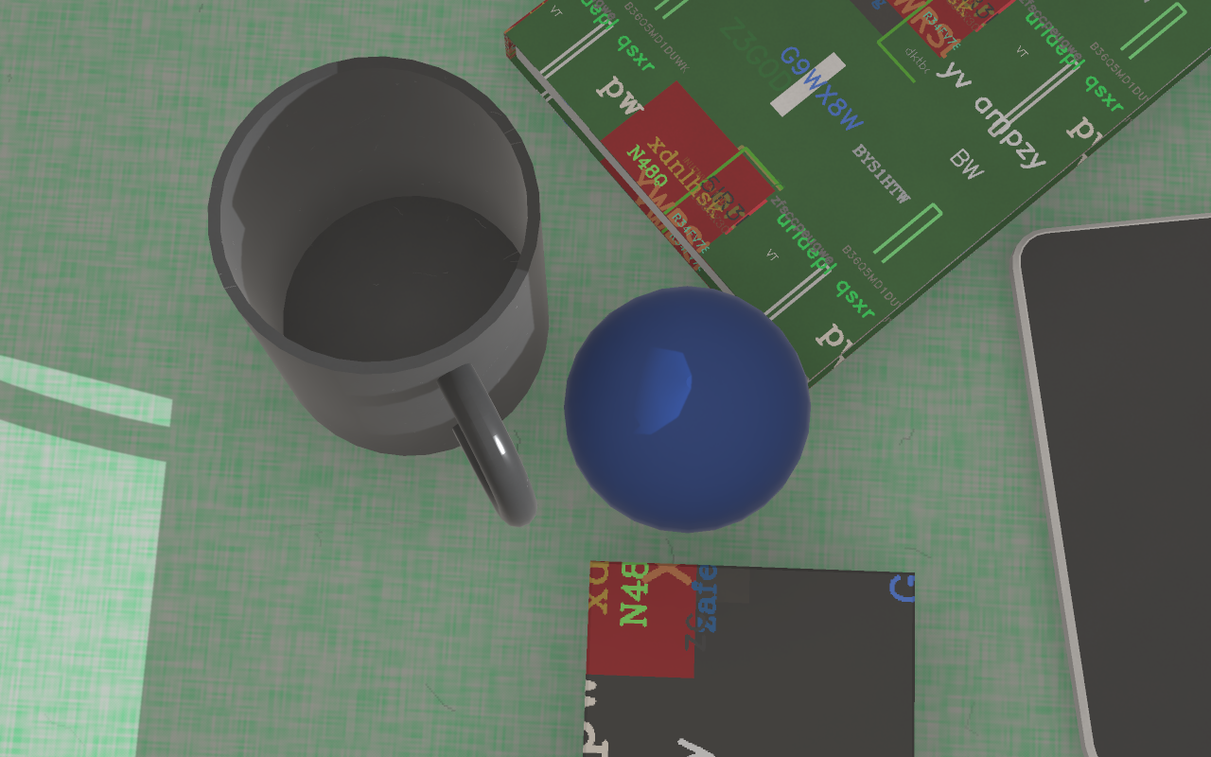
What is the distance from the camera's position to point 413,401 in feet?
1.65

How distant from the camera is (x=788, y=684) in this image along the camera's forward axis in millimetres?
530

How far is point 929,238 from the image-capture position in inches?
22.30

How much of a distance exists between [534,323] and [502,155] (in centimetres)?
4.7

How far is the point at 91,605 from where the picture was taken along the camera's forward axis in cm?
56.1

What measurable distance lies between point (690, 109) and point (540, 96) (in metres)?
0.05

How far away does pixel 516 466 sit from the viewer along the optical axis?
0.49 metres

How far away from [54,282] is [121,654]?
111mm

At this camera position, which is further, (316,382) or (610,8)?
(610,8)

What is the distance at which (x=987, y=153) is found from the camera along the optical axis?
0.57m

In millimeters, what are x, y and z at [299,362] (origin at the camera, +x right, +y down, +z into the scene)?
(-73, -4, 476)

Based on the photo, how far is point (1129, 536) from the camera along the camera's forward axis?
0.56 metres

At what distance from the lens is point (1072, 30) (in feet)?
1.91

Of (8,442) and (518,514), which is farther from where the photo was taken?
(8,442)

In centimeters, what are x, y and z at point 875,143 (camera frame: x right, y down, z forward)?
(7.8, -6.8, 57.3)

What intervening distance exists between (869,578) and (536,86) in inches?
7.01

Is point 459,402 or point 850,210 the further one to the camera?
point 850,210
